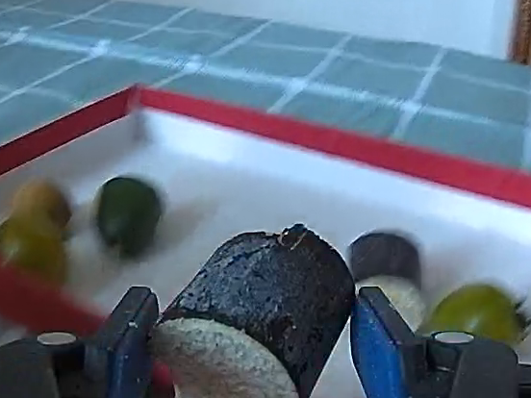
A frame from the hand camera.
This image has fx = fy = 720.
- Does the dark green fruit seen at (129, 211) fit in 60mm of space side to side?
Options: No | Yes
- Yes
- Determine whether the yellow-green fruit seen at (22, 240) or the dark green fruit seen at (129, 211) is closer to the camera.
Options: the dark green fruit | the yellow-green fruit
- the yellow-green fruit
